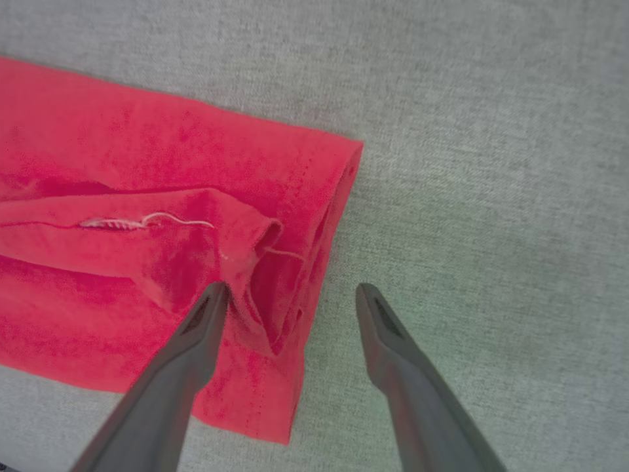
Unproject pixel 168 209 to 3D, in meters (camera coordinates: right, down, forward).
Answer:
(-0.052, -0.009, 0.111)

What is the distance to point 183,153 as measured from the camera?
0.11m

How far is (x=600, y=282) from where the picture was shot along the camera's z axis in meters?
0.12

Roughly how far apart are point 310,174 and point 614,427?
14.8 centimetres

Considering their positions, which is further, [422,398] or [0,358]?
[0,358]

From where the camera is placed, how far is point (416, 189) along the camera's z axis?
121 millimetres

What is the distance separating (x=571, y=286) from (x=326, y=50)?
12.3 cm

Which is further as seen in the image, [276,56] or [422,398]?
[276,56]

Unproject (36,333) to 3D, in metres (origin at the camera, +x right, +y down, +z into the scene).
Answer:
(-0.121, 0.042, 0.127)

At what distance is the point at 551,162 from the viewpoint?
4.74 inches

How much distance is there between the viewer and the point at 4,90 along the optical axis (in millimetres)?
116

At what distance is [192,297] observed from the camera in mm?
116

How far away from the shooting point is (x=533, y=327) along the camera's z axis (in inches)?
4.87

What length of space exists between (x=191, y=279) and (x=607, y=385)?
158 millimetres

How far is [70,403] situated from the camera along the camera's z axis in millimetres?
143

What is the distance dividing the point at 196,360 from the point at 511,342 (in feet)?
0.37

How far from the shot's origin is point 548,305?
0.12m

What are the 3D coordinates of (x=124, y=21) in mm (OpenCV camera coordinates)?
(-76, -86, 120)

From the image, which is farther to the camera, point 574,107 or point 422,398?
point 574,107

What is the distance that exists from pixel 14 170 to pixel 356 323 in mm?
152

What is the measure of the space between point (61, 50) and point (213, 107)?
0.07m
